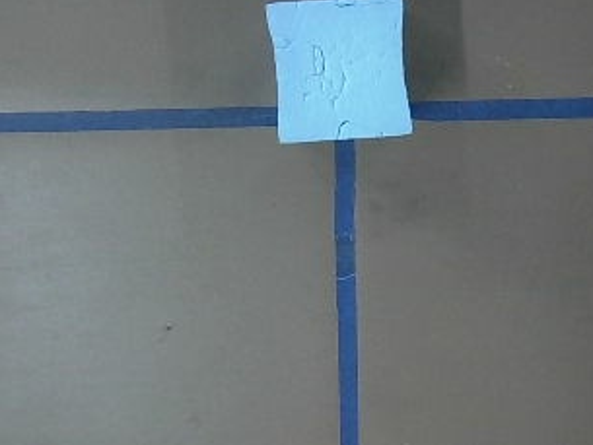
<question>What's the camera depth reading for the spot at 129,348? Tell me briefly.</question>
<answer>It's 0.479 meters away.</answer>
<question>Can you measure the spot at 494,224 to the spot at 156,358? Tell me briefly.</question>
<answer>Straight line: 0.189 meters.</answer>
<question>Work out how far the spot at 494,224 is from the camera's viewpoint. Tell me briefly.</question>
<answer>The camera is 0.456 meters from the spot at 494,224.</answer>
<question>Tell me the distance between the spot at 129,348 and the spot at 146,321. Tell me briefly.</question>
<answer>roughly 0.018 meters</answer>
<question>please estimate depth for the spot at 146,321
Tell me briefly.</question>
<answer>Roughly 0.475 meters from the viewpoint.</answer>
<question>Tell me how far into the scene the spot at 413,407 sits, measured from the camera. Tell me briefly.</question>
<answer>0.479 meters from the camera.</answer>
<question>How far is the spot at 100,193 from me, looking through this camera? Tell me briefly.</question>
<answer>About 0.462 meters from the camera.</answer>
